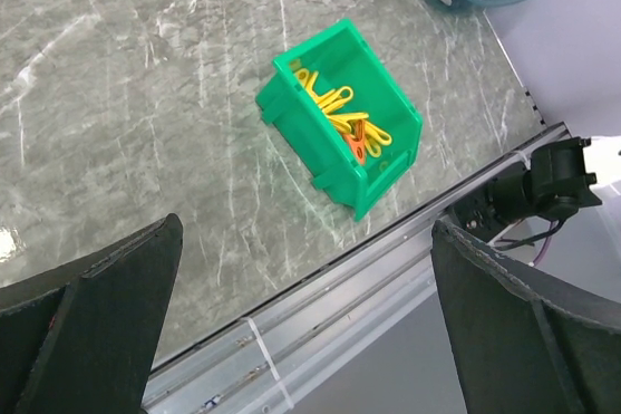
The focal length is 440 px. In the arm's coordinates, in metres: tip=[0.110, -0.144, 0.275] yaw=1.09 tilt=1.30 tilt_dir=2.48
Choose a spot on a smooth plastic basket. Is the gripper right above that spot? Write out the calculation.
Smooth plastic basket: at (338, 53)
Where the gripper would land: (144, 294)
Error right in the image ~ 0.157 m
Error up in the image ~ 0.268 m
Image right, in the arm's axes = (cos(yaw), sin(yaw)) = (cos(1.09), sin(1.09)) = (0.462, 0.887)
Image up, in the arm's axes = (-sin(yaw), cos(yaw)) = (-0.887, 0.462)
Move = error right * image right + error up * image up = 0.157 * (0.462, 0.887) + 0.268 * (-0.887, 0.462) = (-0.165, 0.263) m
Goal = tip + move = (0.110, -0.144) + (-0.165, 0.263) = (-0.055, 0.119) m
Length of the move = sqrt((-0.165)**2 + 0.263**2) = 0.310 m
Lined up (within 0.02 m)? 0.310 >= 0.02, so no
